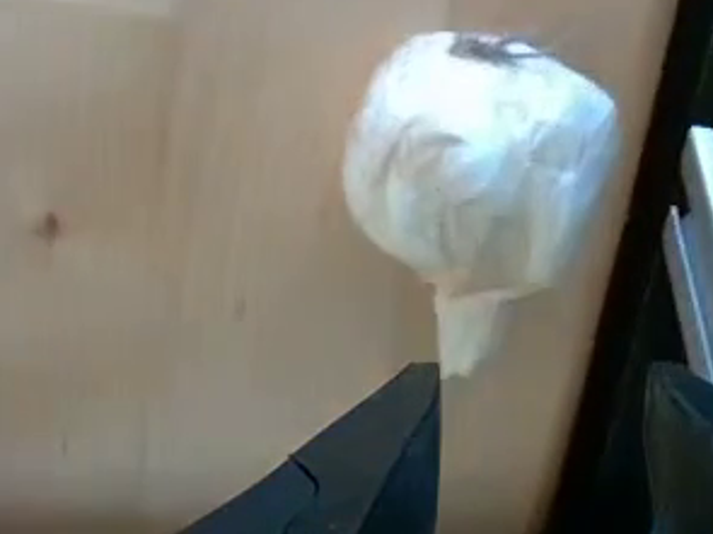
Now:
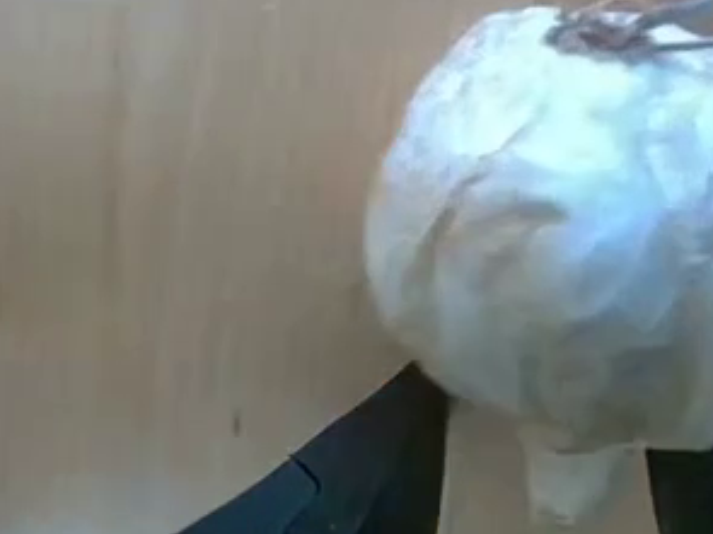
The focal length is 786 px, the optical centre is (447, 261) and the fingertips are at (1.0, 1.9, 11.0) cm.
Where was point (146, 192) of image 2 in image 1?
[186, 148]
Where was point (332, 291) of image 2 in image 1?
[309, 213]
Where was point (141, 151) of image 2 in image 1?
[184, 120]
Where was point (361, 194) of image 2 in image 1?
[330, 148]
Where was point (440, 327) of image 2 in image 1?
[391, 213]
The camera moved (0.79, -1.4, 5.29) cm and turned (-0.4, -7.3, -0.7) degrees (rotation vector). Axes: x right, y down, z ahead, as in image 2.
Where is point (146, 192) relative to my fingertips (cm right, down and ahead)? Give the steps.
Match in image 1: (186, 148)
Lens distortion: small
With the camera's turn undone = (186, 148) rotated by (0.4, 7.3, 0.7) degrees = (294, 144)
Shift in x = 294 - 146 = 148 px
Pixels from centre = 294 - 447 = -153 px
Depth = (focal length · move right - pixels from centre · move ahead) / shift = (786 · 0.79 - (-153) · 5.29) / 148 = (620.94 - (-809.37)) / 148 = 1430.31 / 148 = 9.7 cm
Right of the camera = (x - centre x) · depth / focal length = (146 - 447) · 9.7 / 786 = -3.7 cm
Down from the camera = (y - centre y) · depth / focal length = (192 - 261) · 9.7 / 786 = -0.9 cm
From the fingertips = (right, down, depth) - fingertips = (-3.7, -0.9, 9.7) - (1.0, 1.9, 11.0) = (-4.7, -2.8, -1.3) cm
Between the fingers? no
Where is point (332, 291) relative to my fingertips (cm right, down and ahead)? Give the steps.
Match in image 1: (309, 213)
Lens distortion: small
With the camera's turn undone = (309, 213) rotated by (0.4, 7.3, 0.7) degrees = (411, 207)
Shift in y = 207 - 291 = -84 px
Pixels from centre = 207 - 261 = -54 px
Depth = (focal length · move down - pixels from centre · move ahead) / shift = (786 · (-1.4) - (-54) · 5.29) / (-84) = (-1100.4 - (-285.66)) / (-84) = -814.74 / (-84) = 9.7 cm
Right of the camera = (x - centre x) · depth / focal length = (332 - 447) · 9.7 / 786 = -1.4 cm
Down from the camera = (y - centre y) · depth / focal length = (291 - 261) · 9.7 / 786 = 0.4 cm
From the fingertips = (right, down, depth) - fingertips = (-1.4, 0.4, 9.7) - (1.0, 1.9, 11.0) = (-2.4, -1.5, -1.3) cm
Between the fingers? no
